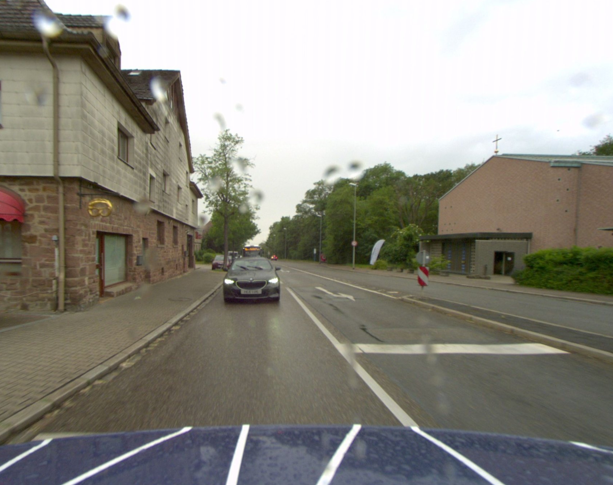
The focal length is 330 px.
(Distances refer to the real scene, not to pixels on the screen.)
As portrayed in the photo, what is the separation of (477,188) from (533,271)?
2246cm

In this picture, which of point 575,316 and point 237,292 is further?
point 575,316

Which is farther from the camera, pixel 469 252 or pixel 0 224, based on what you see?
pixel 469 252

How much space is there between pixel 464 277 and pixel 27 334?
95.7ft

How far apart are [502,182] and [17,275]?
40.6 m

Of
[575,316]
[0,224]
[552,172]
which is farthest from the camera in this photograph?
[552,172]

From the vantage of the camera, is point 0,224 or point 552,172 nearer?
point 0,224

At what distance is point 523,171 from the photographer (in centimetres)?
3515

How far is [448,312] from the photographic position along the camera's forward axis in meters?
9.40

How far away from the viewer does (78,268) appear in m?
7.22

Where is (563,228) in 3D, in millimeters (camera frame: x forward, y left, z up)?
(32536, -21094, 1001)

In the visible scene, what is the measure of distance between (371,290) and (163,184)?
11.7 metres

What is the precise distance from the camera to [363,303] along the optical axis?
11.5 meters

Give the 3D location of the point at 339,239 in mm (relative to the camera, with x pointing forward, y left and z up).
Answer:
(53331, -4528, 375)

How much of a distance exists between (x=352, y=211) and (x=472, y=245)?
19.5 m

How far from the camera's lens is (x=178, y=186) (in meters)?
19.3

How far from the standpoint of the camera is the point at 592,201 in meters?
31.9

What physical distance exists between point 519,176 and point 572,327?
30.8m

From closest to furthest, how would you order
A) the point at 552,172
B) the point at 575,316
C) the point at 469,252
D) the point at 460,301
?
the point at 575,316
the point at 460,301
the point at 552,172
the point at 469,252

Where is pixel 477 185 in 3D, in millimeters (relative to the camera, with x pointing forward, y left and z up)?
(40876, -18059, 6101)

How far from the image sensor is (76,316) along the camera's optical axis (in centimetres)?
690

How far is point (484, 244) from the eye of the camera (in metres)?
32.5

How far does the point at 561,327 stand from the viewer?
8781 millimetres
